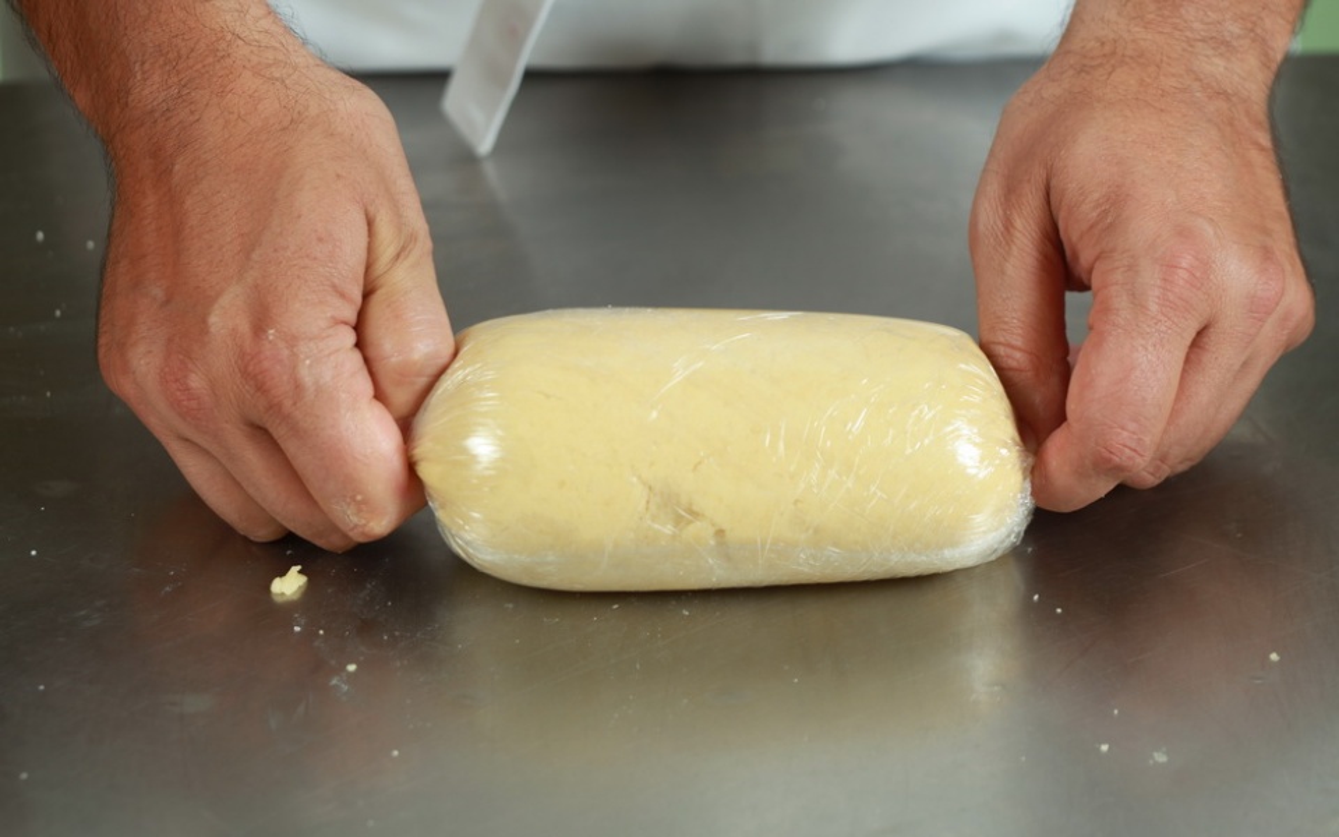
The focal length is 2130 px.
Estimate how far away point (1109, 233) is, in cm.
58.6
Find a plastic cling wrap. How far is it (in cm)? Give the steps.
Position in the image: (717, 451)
Opposite edges: (412, 447), (1027, 455)
Size in the image = sqrt((1027 - 412)^2 + (455 - 447)^2) = 615 px
True size ≈ 16.5 cm
Distance = focal length * true size / size in the image = 2130 * 16.5 / 615 = 57.1 cm
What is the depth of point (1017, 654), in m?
0.565
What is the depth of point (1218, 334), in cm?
58.6
